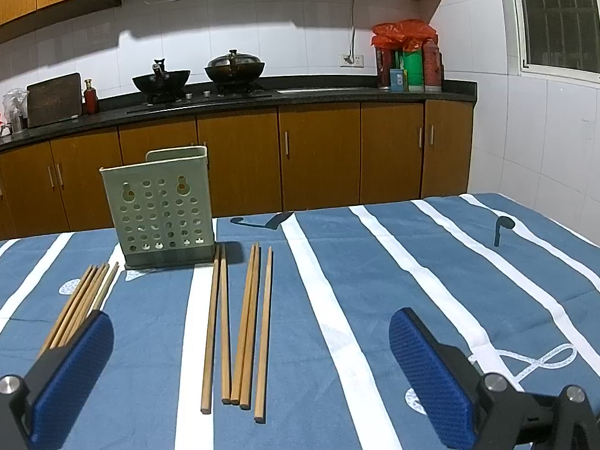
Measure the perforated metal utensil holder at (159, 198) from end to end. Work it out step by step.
Real span ≈ 15.9 cm
Opposite edges: (152, 150), (164, 266)
Span in pixels = √((164 − 152)² + (266 − 150)²) = 117 px
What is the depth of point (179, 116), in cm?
147.9
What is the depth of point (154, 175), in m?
0.39
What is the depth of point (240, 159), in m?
1.59
